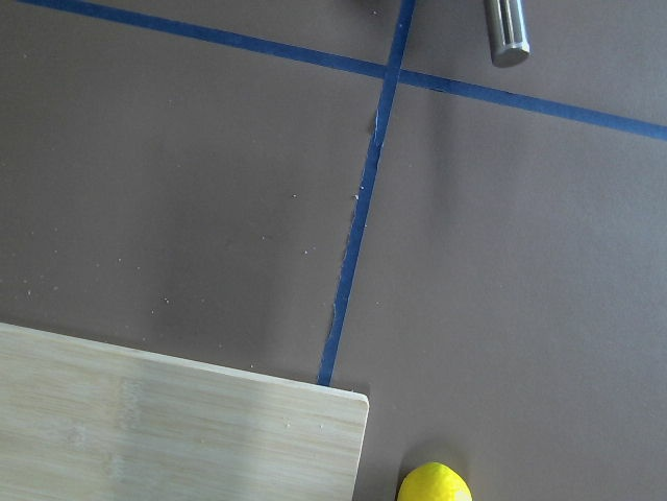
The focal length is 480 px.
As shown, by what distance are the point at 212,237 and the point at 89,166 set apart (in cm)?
10.9

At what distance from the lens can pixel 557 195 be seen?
364 millimetres

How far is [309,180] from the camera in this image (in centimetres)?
36.7

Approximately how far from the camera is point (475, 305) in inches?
14.42

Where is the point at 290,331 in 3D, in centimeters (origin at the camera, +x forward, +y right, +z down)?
(36.8, -3.4, 6.3)

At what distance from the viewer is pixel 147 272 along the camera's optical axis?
1.212 feet

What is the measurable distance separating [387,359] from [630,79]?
28.0cm

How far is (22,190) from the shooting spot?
37.0 cm

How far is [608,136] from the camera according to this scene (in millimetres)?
363

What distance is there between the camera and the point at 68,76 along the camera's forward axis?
36.8cm

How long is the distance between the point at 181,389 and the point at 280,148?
194 millimetres

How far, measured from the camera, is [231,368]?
1.196 feet

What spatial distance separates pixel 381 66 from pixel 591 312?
0.804 feet

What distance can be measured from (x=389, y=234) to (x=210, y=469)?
0.220 meters

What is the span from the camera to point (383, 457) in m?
0.368

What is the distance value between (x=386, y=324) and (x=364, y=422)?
0.074 m

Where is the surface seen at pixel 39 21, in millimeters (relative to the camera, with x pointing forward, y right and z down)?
(368, -227, -175)

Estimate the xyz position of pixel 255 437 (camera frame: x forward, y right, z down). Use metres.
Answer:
(0.357, -0.058, 0.140)
